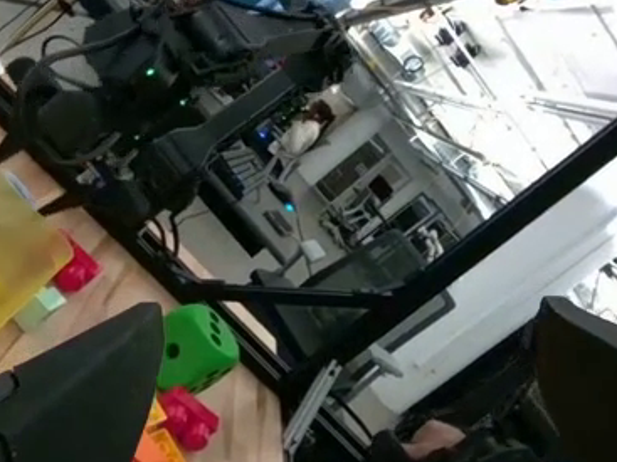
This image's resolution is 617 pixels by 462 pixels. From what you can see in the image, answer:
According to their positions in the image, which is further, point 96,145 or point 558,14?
point 558,14

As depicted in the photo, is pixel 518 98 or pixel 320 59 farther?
pixel 518 98

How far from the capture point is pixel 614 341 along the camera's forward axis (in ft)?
0.274

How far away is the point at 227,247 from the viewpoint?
1251mm

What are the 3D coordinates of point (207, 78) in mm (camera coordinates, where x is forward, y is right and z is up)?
(502, -94, 142)

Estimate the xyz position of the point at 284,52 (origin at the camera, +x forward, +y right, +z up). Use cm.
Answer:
(57.8, -2.6, 19.0)

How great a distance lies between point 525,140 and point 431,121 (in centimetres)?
79.3

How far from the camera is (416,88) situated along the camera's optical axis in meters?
4.703

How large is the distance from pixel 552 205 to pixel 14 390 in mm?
792

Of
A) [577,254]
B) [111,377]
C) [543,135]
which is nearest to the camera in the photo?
[111,377]

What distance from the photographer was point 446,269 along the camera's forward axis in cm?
78.9

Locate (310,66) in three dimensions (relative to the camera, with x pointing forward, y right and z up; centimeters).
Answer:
(68.7, 0.2, 20.8)

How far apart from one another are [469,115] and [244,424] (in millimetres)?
4433

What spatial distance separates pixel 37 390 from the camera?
6.9cm

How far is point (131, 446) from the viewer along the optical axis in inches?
3.64

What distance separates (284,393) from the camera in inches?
32.72

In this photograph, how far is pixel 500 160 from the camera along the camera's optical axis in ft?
15.223

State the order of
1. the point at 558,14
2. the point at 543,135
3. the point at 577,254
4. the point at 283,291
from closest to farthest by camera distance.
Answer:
the point at 283,291 < the point at 577,254 < the point at 558,14 < the point at 543,135

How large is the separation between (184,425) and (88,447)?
0.501 meters

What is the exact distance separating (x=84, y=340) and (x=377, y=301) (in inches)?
28.93

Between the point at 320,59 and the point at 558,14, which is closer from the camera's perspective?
the point at 320,59

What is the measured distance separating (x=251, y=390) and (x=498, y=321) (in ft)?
10.019

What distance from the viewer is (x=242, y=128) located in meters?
0.688
